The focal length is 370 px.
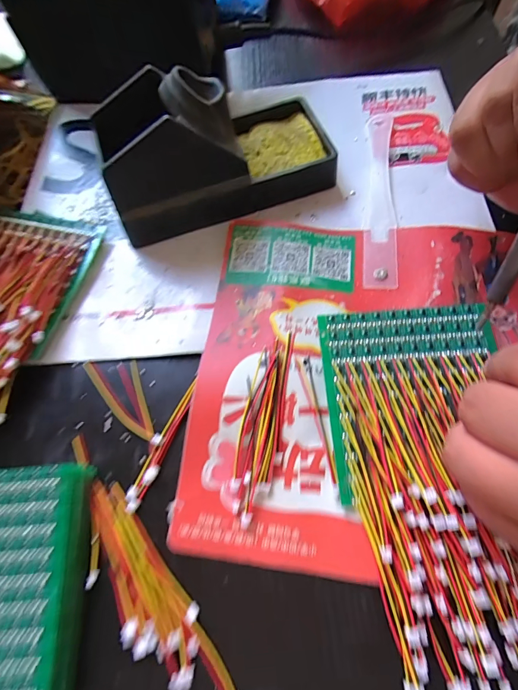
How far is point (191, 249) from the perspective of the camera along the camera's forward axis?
0.822ft

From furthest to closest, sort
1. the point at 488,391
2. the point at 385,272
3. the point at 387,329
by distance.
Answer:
the point at 385,272 > the point at 387,329 > the point at 488,391

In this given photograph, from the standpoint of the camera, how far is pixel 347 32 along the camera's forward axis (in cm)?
33.4

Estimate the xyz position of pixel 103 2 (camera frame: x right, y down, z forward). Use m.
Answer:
(-0.108, -0.238, 0.260)

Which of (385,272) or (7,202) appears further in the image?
(7,202)

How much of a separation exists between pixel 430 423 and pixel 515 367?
5.3 centimetres

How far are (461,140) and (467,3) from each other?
0.288 m

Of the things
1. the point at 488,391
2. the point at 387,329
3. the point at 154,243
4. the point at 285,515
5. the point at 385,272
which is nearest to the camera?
the point at 488,391

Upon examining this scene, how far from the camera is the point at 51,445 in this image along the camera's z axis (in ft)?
0.677

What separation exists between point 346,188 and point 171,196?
12.3 centimetres

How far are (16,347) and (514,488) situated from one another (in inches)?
9.68

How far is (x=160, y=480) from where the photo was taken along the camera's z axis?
19.5cm

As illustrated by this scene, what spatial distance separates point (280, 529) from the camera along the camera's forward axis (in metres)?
0.181

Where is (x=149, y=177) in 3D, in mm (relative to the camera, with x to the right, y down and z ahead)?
(-67, -102, 227)

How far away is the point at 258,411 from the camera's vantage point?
19.7 centimetres

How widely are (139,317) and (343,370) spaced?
0.423ft

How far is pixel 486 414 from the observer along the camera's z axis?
0.475 ft

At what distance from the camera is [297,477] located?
0.189 metres

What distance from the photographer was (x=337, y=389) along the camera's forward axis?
19.9 cm

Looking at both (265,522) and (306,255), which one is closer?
(265,522)

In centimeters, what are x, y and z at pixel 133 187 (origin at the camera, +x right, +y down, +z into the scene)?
(-7.7, -9.7, 23.0)

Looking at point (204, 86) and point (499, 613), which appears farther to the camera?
point (204, 86)

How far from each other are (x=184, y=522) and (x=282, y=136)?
25.8 cm
